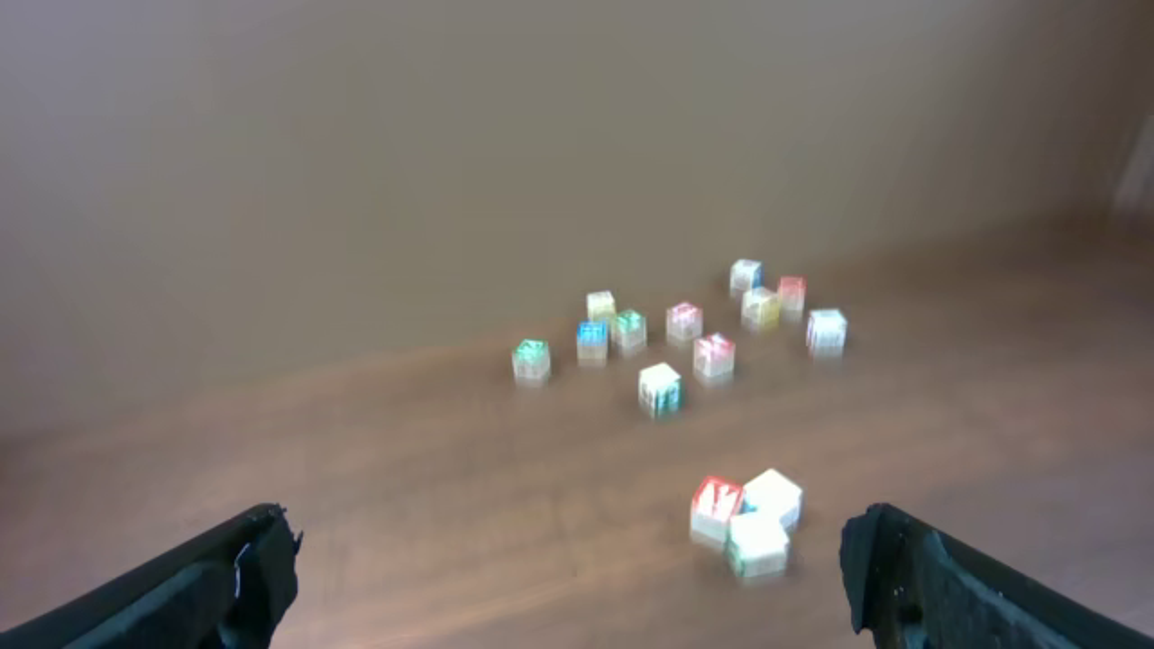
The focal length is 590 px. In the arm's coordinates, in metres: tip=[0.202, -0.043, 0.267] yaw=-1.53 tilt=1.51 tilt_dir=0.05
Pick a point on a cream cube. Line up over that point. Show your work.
Cream cube: at (770, 493)
Going straight down, the gripper lands: below the picture
Offset right in the picture ~ 0.115 m
Offset up in the picture ~ 0.243 m
Picture right, in the arm's axes = (cos(yaw), sin(yaw)) = (cos(-1.53), sin(-1.53)) = (0.041, -0.999)
Picture up, in the arm's axes = (-sin(yaw), cos(yaw)) = (0.999, 0.041)
Move = offset right * picture right + offset up * picture up = 0.115 * (0.041, -0.999) + 0.243 * (0.999, 0.041) = (0.247, -0.105) m
Goal = tip + move = (0.202, -0.043) + (0.247, -0.105) = (0.449, -0.148) m
Length of the move = sqrt(0.247**2 + (-0.105)**2) = 0.268 m
Already lined up (within 0.02 m)? 0.268 >= 0.02, so no
